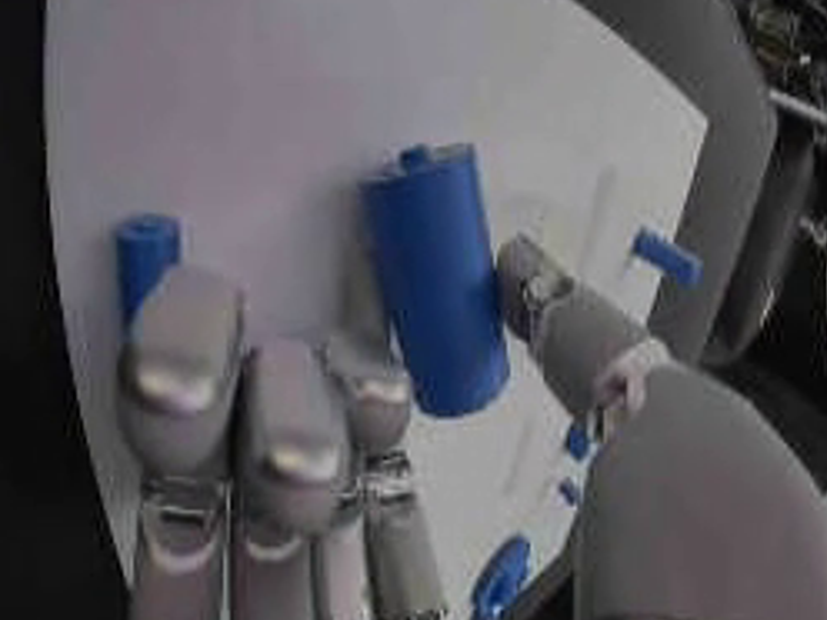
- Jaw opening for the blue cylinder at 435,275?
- About 3cm
